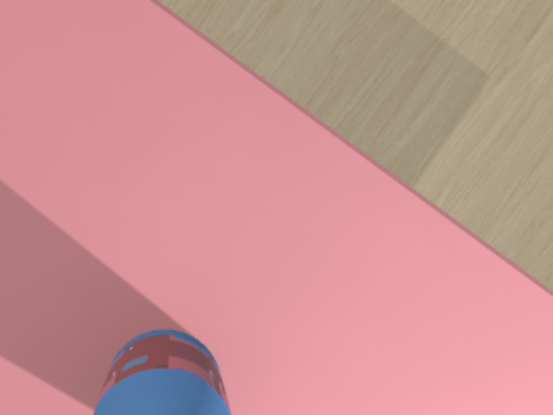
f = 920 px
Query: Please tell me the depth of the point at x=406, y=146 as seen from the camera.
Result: about 132 centimeters
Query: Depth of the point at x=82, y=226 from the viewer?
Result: about 36 centimeters
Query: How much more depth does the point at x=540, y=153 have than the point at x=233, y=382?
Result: about 98 centimeters
